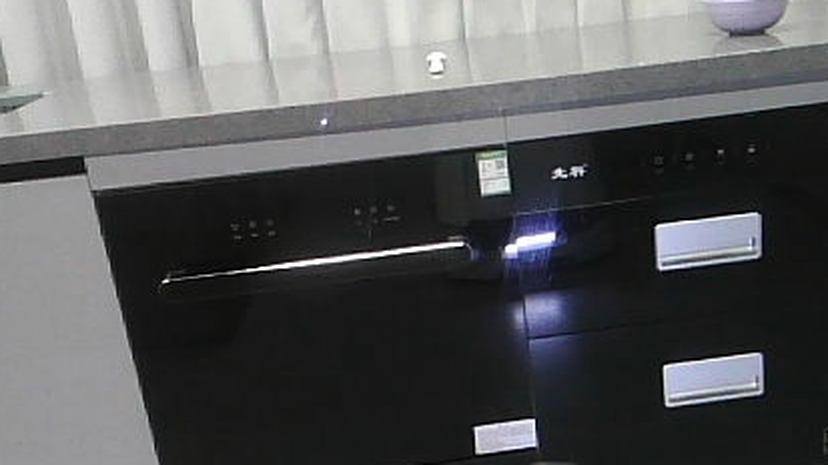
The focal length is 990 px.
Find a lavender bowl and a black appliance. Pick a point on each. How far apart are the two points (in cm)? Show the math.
Lavender bowl: at (756, 11), depth ~ 153.5 cm
Black appliance: at (648, 305), depth ~ 154.7 cm
Offset across the image ~ 48.3 cm
Depth offset = 154.7 - 153.5 = 1.2 cm
Total distance = sqrt(offset across the image**2 + depth offset**2) = sqrt(48.3**2 + 1.2**2) = 48.3 cm
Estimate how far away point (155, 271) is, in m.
1.43
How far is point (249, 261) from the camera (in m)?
1.45
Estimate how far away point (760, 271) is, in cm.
154.7
